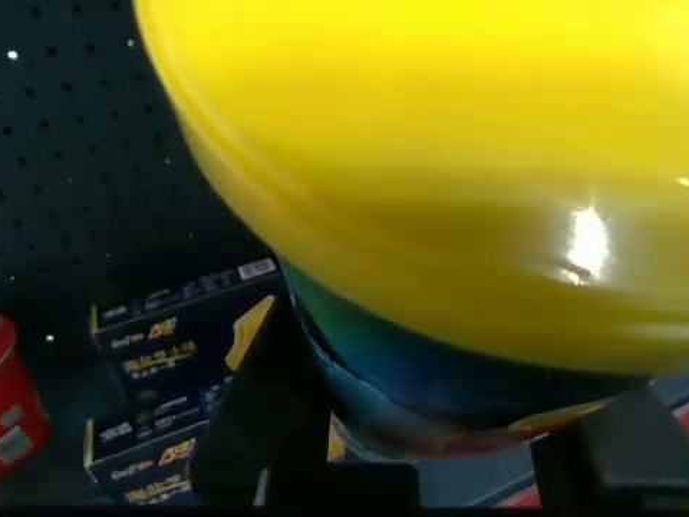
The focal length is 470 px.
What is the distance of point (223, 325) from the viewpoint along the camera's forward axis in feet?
1.297

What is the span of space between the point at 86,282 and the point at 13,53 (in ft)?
0.616

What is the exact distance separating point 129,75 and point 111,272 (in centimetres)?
17.4

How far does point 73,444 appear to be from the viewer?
0.407 metres

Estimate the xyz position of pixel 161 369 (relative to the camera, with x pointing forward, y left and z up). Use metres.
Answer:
(0.398, 0.148, -0.092)

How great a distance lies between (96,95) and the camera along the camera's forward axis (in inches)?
13.95

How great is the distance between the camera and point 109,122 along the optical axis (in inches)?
14.43

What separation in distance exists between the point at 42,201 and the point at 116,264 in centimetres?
7.7

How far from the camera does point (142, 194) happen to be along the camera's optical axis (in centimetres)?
40.6

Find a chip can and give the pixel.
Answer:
(498, 171)

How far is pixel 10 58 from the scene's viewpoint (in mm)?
329

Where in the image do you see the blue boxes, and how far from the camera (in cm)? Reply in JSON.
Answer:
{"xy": [181, 323], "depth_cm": 38.7}

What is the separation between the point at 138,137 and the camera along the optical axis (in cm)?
37.8

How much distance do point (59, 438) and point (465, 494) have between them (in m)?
0.336

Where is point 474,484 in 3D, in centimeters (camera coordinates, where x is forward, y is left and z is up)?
(34.0, -9.8, -16.9)

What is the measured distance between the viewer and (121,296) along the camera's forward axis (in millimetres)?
452
